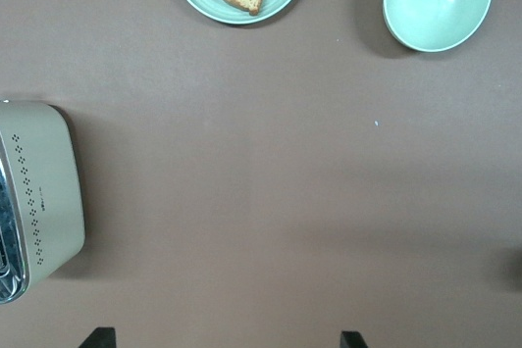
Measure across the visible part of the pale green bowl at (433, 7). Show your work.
Real size ≈ 12.9 cm
Opposite edges: (384, 10), (487, 10)
Size in the image = 487 − 384 = 103 px
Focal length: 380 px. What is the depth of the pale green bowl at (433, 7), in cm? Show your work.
Distance = focal length × real size ÷ size in the image = 380 × 12.9 ÷ 103 = 47.6 cm
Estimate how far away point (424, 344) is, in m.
0.664
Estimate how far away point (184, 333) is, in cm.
67.6
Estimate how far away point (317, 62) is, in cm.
55.4
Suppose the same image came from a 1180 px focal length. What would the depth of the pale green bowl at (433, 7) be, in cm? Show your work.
Distance = focal length × real size ÷ size in the image = 1180 × 12.9 ÷ 103 = 147.8 cm
